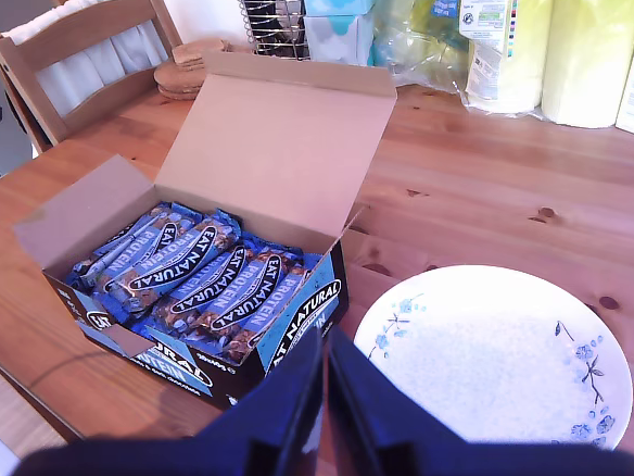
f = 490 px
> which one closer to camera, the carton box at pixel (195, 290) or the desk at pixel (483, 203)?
the carton box
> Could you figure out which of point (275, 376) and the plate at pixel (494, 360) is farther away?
the plate at pixel (494, 360)
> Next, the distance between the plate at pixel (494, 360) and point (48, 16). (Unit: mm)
about 900 millimeters
